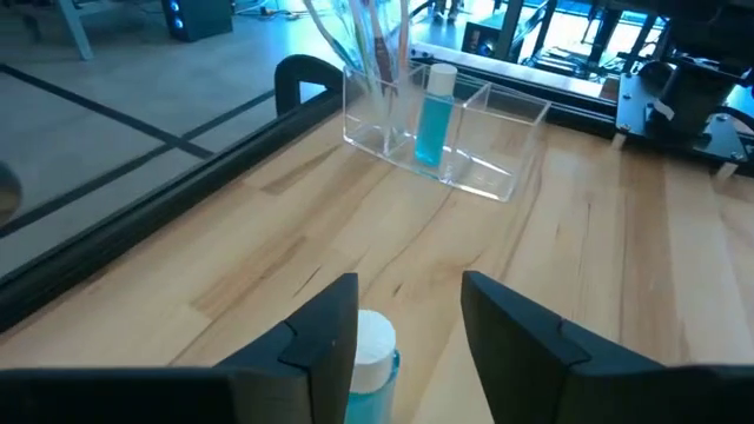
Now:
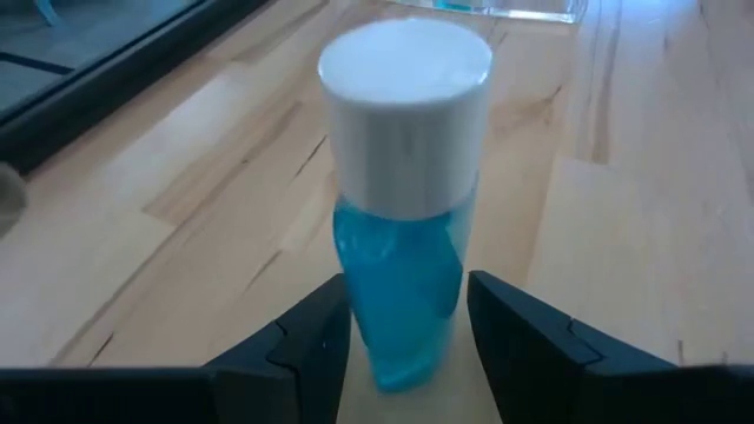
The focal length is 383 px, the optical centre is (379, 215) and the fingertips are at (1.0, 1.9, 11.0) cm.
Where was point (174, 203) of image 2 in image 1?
[211, 303]
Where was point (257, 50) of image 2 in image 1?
[281, 182]
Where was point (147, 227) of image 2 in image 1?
[192, 318]
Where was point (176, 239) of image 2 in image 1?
[209, 332]
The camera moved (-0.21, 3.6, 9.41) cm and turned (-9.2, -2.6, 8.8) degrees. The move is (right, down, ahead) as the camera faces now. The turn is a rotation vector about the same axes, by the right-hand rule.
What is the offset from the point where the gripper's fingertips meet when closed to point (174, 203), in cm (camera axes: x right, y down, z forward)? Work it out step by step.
Same point in image 1: (211, 303)
Lens distortion: small
With the camera's turn undone = (211, 303) rotated by (9.2, 2.6, -8.8) degrees = (246, 261)
Parallax in x = 246 - 174 = 72 px
Pixels from centre = 246 - 379 = -133 px
Depth = (focal length * move right - pixels from centre * move ahead) / parallax = (383 * (-0.21) - (-133) * 9.41) / 72 = (-80.43 - (-1251.53)) / 72 = 1171.1 / 72 = 16.3 cm
Right of the camera = (x - centre x) * depth / focal length = (174 - 379) * 16.3 / 383 = -8.7 cm
Down from the camera = (y - centre y) * depth / focal length = (203 - 215) * 16.3 / 383 = -0.5 cm
Offset = (right, down, depth) - fingertips = (-8.7, -0.5, 16.3) - (1.0, 1.9, 11.0) = (-9.7, -2.4, 5.3) cm
Would closing now pinch that exact spot? no
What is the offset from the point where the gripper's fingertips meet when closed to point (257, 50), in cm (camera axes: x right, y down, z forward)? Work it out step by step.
Same point in image 1: (281, 182)
Lens distortion: small
With the camera's turn undone = (281, 182) rotated by (9.2, 2.6, -8.8) degrees = (288, 134)
Parallax in y = 134 - 50 = 84 px
Pixels from centre = 134 - 215 = -81 px
Depth = (focal length * move down - pixels from centre * move ahead) / parallax = (383 * 3.6 - (-81) * 9.41) / 84 = (1378.8 - (-762.21)) / 84 = 2141.01 / 84 = 25.5 cm
Right of the camera = (x - centre x) * depth / focal length = (257 - 379) * 25.5 / 383 = -8.1 cm
Down from the camera = (y - centre y) * depth / focal length = (50 - 215) * 25.5 / 383 = -11.0 cm
Offset = (right, down, depth) - fingertips = (-8.1, -11.0, 25.5) - (1.0, 1.9, 11.0) = (-9.1, -12.9, 14.5) cm
Would closing now pinch that exact spot? no
